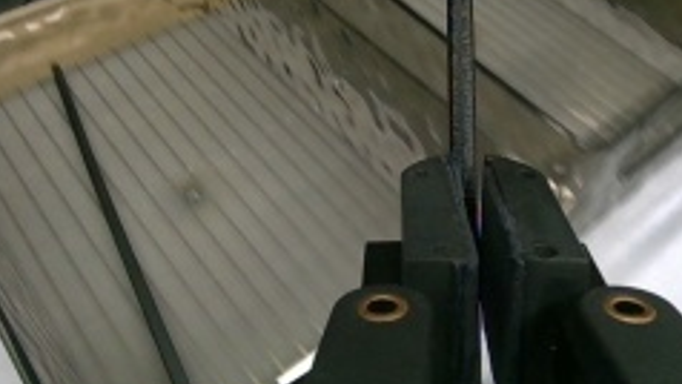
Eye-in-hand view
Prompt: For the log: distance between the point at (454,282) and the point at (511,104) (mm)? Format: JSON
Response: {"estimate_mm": 166}

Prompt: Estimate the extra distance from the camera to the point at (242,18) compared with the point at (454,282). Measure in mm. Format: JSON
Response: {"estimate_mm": 263}

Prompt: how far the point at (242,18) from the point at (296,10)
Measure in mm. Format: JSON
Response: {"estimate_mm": 67}

